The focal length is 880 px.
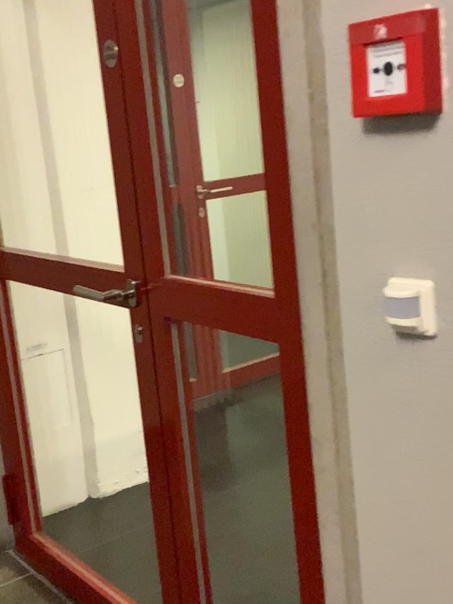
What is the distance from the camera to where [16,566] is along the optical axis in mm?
2972

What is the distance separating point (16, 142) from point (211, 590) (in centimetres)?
167

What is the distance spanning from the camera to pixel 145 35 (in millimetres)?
1918

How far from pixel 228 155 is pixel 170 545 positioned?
2671 mm

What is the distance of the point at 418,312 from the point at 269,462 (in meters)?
2.47

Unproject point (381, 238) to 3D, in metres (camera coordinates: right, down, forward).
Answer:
(0.24, -0.10, 1.34)

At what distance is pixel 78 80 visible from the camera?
125 inches

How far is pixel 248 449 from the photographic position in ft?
12.5

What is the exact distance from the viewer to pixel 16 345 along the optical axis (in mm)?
3159

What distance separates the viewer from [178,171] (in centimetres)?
199

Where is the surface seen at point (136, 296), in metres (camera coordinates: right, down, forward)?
(-0.21, -0.01, 2.03)

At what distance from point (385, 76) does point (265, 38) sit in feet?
1.10

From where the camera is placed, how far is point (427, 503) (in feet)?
4.51

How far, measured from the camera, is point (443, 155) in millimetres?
1218

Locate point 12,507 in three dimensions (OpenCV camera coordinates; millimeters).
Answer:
(-721, 693, 2954)

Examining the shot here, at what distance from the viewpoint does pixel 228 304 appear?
71.2 inches
